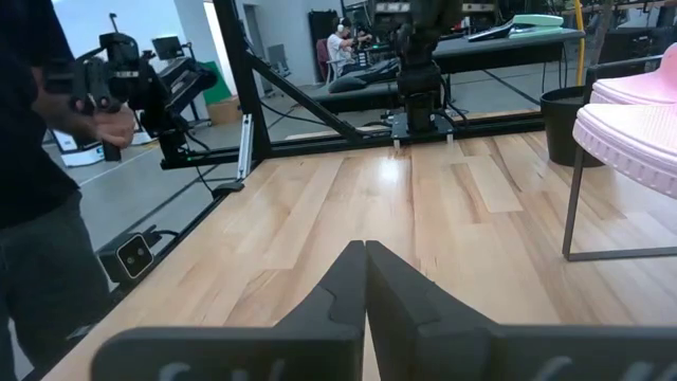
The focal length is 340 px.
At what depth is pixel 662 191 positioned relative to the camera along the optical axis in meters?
0.126

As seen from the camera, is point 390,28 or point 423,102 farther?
point 423,102

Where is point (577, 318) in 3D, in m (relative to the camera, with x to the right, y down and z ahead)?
(0.192, 0.100, 0.270)

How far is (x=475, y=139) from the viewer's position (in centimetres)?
69.0

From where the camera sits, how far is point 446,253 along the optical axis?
37.3 cm

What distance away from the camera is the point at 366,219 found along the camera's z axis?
47.1 cm

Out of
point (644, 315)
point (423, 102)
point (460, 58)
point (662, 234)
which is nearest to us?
point (644, 315)

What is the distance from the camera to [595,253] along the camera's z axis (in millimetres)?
334

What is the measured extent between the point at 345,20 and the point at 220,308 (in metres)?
4.911

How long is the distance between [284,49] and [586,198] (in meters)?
4.980

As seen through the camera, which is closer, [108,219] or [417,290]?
[417,290]

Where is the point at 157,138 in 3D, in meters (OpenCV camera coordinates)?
(-0.439, -0.133, 0.832)

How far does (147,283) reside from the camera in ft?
1.380

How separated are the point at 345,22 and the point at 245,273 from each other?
4.854 m

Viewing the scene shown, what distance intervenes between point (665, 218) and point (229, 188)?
63.2 cm

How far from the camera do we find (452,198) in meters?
0.487

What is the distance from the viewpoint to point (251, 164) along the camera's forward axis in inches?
30.66

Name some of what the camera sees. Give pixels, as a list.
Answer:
- shelf (572, 212)
- person (43, 168)
